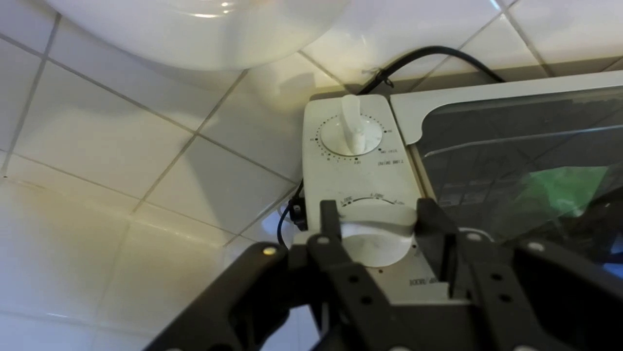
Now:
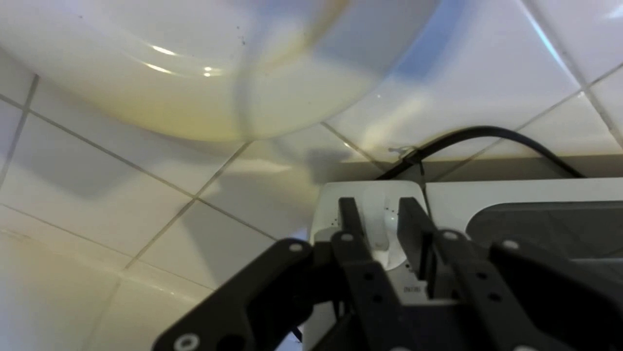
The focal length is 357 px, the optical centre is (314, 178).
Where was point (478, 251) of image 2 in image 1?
on the gripper
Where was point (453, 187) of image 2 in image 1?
[410, 96]
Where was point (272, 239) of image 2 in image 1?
[266, 169]
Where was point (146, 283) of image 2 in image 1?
[152, 225]
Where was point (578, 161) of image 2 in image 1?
[506, 73]
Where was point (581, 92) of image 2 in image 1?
[502, 14]
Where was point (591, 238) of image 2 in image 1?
[513, 123]
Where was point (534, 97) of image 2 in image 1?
[468, 19]
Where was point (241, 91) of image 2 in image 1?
[237, 23]
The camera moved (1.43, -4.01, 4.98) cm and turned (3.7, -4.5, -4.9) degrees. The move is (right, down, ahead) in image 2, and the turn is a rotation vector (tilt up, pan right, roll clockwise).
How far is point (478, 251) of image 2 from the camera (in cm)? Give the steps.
Same point in image 1: it moves with the camera, so can't triangulate
Depth by eye ≈ 12.6 cm
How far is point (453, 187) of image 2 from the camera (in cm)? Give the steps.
Same point in image 1: (410, 96)
Lens distortion: small
Corrected for the turn = (410, 96) rotated by (-3.7, 4.5, 4.9) degrees = (445, 128)
Shift in y = 128 - 187 = -59 px
Pixels from centre = 128 - 178 = -50 px
Depth = (focal length · move down - pixels from centre · move ahead) / shift = (357 · (-4.01) - (-50) · 4.98) / (-59) = (-1431.57 - (-249)) / (-59) = -1182.57 / (-59) = 20.0 cm
